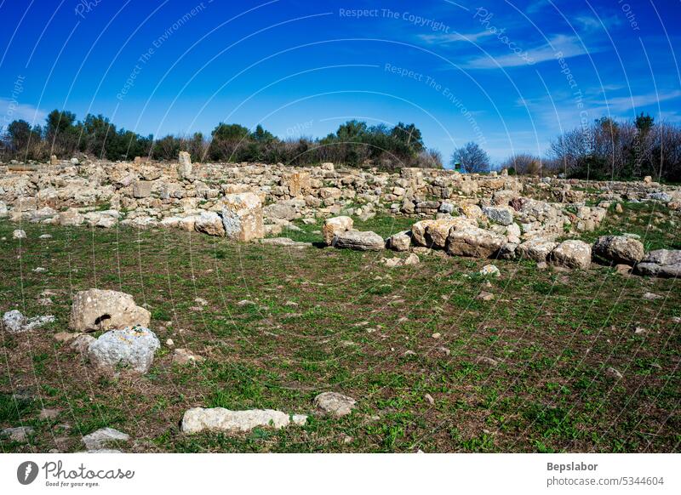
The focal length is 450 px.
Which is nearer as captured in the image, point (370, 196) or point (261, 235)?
point (261, 235)

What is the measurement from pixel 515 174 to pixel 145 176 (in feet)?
97.7

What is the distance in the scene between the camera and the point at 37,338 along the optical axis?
683 cm

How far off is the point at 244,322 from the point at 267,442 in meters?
3.53

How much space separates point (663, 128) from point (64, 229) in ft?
148

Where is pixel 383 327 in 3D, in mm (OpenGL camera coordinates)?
(753, -1410, -7855)

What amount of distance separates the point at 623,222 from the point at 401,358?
1679cm

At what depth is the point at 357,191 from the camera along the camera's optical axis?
25562 mm

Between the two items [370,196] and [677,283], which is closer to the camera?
[677,283]

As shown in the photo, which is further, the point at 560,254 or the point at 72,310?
the point at 560,254

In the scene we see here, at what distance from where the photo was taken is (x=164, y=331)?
7.38 metres

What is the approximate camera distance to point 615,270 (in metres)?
11.0

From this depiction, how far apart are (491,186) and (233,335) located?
23.4 meters

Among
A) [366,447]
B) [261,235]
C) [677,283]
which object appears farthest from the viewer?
[261,235]

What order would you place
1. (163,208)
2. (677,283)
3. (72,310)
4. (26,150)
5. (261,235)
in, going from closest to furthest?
(72,310) < (677,283) < (261,235) < (163,208) < (26,150)

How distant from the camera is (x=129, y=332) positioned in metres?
6.29

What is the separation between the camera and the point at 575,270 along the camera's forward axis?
36.3 feet

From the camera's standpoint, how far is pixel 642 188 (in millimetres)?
28578

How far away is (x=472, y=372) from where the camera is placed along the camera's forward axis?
20.6 ft

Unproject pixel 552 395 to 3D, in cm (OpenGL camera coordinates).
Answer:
(269, -187, -568)

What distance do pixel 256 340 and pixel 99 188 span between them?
21247mm

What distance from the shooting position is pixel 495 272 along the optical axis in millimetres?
10719

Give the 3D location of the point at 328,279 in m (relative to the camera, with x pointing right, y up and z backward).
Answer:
(-0.30, -0.77, -10.84)
